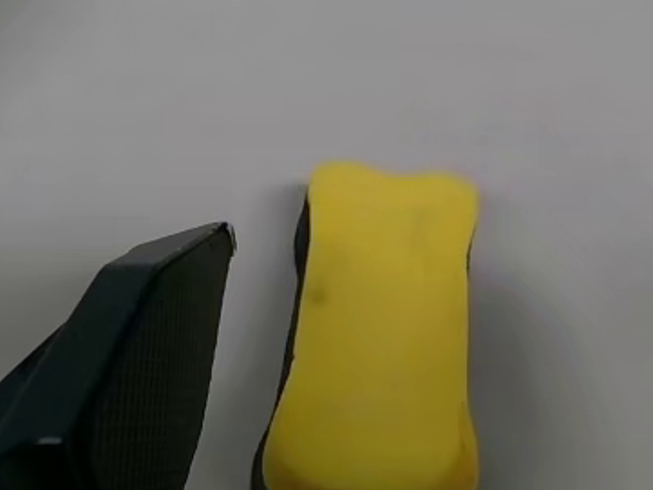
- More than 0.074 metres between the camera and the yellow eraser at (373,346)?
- yep
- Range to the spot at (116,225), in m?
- 0.155 metres
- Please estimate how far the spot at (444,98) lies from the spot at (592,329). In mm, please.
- 72 millimetres
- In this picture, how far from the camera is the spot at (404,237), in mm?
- 134 millimetres
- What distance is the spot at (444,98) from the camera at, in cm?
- 18.1 centimetres
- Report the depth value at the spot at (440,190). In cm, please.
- 13.9 centimetres
